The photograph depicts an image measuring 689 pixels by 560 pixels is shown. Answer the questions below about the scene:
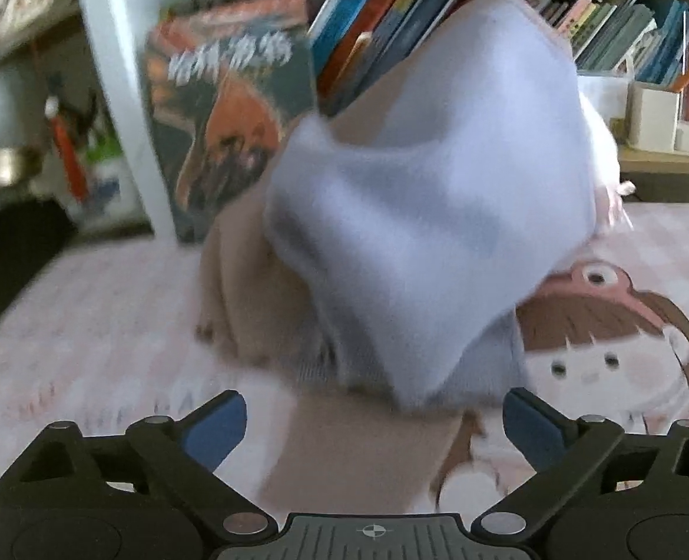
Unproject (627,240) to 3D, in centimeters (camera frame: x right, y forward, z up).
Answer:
(25.2, 33.5, 3.7)

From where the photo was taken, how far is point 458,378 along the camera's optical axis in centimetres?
22.8

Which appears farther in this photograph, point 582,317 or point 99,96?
point 99,96

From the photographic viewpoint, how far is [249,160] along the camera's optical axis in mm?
389

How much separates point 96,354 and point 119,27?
0.315 m

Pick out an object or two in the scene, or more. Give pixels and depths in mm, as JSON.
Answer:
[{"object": "tan cloth", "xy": [249, 294], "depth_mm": 295}, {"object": "white post", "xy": [104, 59], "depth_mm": 365}, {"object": "large book", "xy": [234, 106], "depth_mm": 375}, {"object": "pale lavender garment", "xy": [434, 201], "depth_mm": 211}]

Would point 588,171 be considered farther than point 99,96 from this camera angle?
No

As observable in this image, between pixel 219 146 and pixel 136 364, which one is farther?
pixel 219 146

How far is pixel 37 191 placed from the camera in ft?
1.774

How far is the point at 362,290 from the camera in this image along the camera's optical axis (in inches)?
7.95

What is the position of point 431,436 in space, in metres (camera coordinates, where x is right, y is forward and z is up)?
(0.045, 0.220, -0.083)

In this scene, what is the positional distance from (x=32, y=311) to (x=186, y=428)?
1.445 ft

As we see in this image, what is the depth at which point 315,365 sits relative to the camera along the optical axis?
0.268 metres

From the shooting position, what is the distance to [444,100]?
0.228 meters

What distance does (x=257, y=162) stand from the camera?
38.8cm

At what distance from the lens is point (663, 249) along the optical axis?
1.032 feet

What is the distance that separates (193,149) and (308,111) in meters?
0.119

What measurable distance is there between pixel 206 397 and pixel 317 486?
108 millimetres
